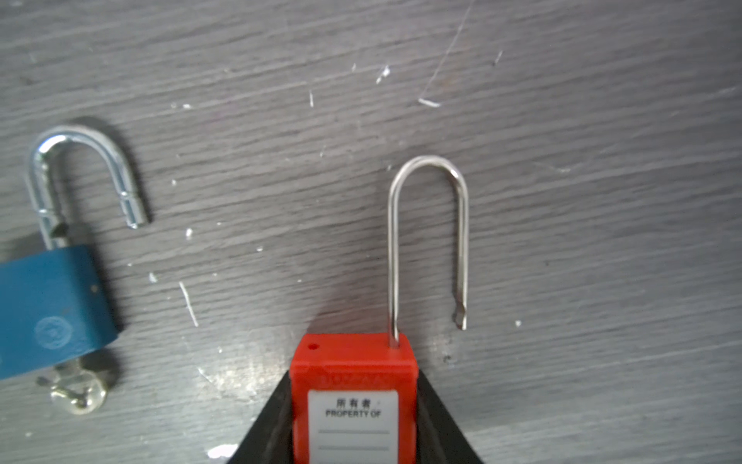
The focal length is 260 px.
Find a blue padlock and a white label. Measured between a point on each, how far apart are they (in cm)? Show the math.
Blue padlock: pixel (58, 326), depth ≈ 8.5 cm
White label: pixel (354, 419), depth ≈ 7.6 cm
Offset in the image plane ≈ 10.0 cm
Depth offset = 8.5 − 7.6 = 0.9 cm
Total distance = √(offset in the image plane² + depth offset²) = √(10.0² + 0.9²) = 10.0 cm
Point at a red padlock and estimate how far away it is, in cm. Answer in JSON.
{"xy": [354, 372], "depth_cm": 7.7}
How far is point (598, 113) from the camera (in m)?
0.09
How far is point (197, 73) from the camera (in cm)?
8.9
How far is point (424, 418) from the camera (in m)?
0.07
